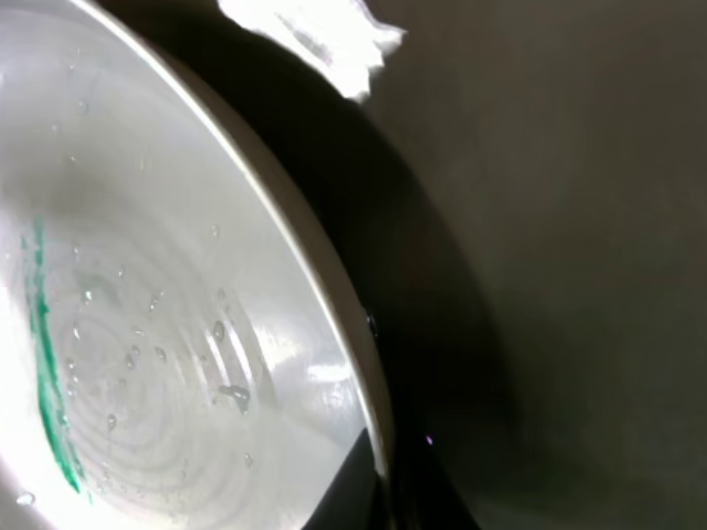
distance camera the point at (446, 433) 9.3 cm
What's the distance from my viewpoint to the point at (351, 106)? 8.3 cm
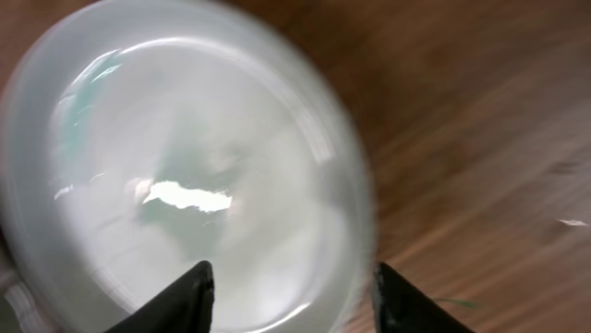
distance camera the point at (450, 108) 13.3 cm
What's the distance from my viewpoint to the point at (381, 85)? 13.7 cm
